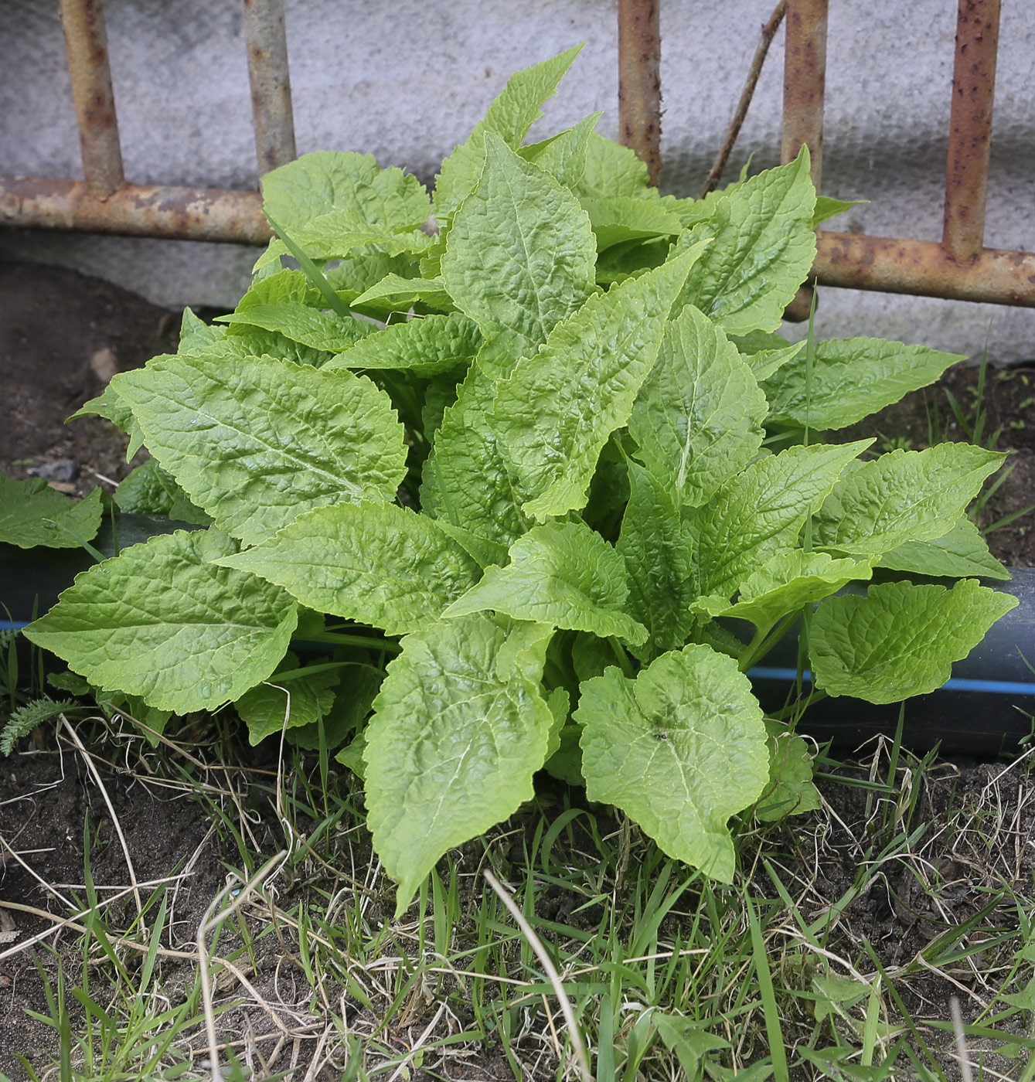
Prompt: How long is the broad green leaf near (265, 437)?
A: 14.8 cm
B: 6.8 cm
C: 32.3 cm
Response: A

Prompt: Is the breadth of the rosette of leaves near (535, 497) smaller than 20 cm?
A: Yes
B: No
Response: B

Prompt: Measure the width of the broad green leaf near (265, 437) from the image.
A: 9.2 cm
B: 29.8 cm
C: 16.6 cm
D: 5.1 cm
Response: A

